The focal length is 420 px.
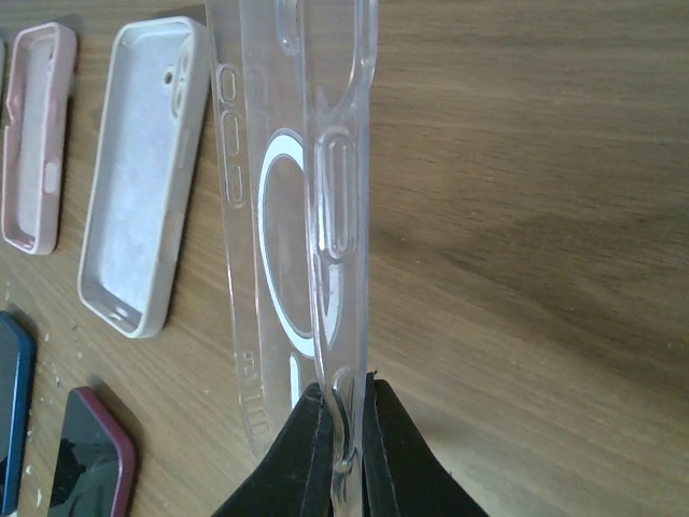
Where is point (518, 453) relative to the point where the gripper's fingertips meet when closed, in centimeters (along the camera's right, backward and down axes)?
(4.6, -1.7, 1.9)

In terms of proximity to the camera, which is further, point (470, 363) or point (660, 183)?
point (470, 363)

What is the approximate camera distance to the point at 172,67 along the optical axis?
0.667 ft

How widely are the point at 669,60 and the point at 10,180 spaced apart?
392 mm

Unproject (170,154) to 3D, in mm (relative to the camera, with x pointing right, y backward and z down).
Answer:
(-79, -188, -47)

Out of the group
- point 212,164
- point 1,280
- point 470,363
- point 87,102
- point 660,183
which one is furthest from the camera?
point 1,280

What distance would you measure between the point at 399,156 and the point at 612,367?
83 mm

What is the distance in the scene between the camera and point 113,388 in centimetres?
23.6

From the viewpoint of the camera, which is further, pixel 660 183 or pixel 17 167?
pixel 17 167

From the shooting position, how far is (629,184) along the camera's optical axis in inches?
3.92

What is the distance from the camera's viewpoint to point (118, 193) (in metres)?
0.23

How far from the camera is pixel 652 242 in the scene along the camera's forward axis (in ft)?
0.32

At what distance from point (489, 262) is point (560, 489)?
6.1 centimetres

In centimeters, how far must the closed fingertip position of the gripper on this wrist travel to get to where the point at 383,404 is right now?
2.1

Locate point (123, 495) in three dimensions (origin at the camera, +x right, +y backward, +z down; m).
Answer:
(-0.115, -0.215, 0.122)

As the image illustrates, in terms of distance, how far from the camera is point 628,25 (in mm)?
100

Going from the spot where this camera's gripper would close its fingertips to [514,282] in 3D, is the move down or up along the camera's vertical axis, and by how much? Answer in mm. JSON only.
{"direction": "up", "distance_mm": 27}

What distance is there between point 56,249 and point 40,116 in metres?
0.10

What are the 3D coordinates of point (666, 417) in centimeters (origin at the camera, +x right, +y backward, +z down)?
(7.3, -9.5, 3.6)

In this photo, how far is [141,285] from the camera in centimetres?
21.2

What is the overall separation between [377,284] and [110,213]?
0.574 feet

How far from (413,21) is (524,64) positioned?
0.04 m

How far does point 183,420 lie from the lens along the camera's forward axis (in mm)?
199

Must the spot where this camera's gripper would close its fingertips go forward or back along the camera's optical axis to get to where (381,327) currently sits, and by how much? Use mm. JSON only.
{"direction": "forward", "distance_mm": 42}

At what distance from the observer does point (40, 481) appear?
293 mm

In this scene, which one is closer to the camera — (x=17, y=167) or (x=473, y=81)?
(x=473, y=81)

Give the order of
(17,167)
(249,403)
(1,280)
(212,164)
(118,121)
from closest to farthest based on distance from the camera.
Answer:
(249,403)
(212,164)
(118,121)
(17,167)
(1,280)
